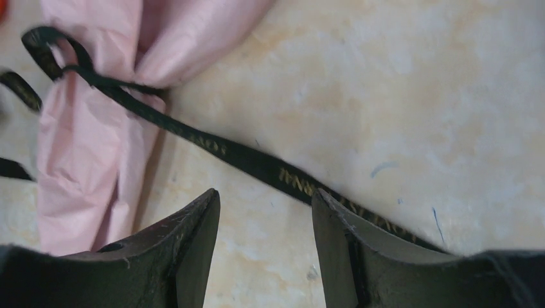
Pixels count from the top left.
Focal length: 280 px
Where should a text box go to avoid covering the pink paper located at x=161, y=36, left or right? right
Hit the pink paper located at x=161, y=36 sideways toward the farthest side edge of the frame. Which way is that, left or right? right
